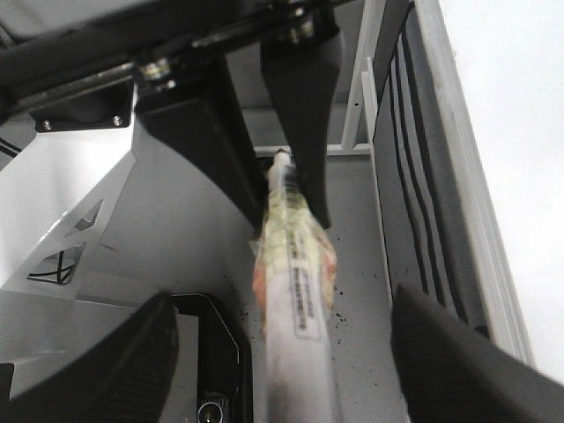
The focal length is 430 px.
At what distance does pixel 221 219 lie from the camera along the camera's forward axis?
1.218m

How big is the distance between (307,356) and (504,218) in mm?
221

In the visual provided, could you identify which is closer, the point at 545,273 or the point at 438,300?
the point at 545,273

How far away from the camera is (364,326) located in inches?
41.05

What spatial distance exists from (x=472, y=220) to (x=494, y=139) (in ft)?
0.187

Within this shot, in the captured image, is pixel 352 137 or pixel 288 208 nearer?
pixel 288 208

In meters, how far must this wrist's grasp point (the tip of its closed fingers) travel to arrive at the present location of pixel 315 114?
0.059

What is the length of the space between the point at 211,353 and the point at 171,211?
48.7 cm

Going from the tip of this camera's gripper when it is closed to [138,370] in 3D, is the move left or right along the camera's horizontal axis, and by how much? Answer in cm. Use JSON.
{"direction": "left", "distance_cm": 3.0}

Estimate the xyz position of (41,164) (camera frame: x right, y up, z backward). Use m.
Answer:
(-0.222, 0.035, -0.397)

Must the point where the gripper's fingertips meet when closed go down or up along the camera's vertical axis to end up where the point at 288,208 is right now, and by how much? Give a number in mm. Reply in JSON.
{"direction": "up", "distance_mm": 30}

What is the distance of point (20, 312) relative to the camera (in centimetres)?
41.1

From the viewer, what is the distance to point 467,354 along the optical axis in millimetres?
80

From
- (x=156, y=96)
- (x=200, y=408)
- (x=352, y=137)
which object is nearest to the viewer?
(x=156, y=96)

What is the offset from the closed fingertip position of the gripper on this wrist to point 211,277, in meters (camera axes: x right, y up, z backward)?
(-0.197, -0.167, -1.030)

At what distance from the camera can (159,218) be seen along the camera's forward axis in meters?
1.234

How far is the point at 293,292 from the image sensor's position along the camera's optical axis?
10.4 centimetres

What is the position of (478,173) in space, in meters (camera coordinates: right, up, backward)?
(0.127, 0.019, -0.286)

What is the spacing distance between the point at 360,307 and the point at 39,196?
83.0 cm

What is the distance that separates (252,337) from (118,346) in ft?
3.359

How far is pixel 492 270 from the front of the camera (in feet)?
0.851

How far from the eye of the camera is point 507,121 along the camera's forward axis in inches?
11.11

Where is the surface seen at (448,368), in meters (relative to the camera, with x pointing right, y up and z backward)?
(0.031, -0.031, -0.082)

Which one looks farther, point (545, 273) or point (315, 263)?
point (545, 273)

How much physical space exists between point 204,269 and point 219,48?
1079 millimetres

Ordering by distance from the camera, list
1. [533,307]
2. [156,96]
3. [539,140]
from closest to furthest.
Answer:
[156,96], [533,307], [539,140]

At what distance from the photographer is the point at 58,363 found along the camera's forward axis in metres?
0.468
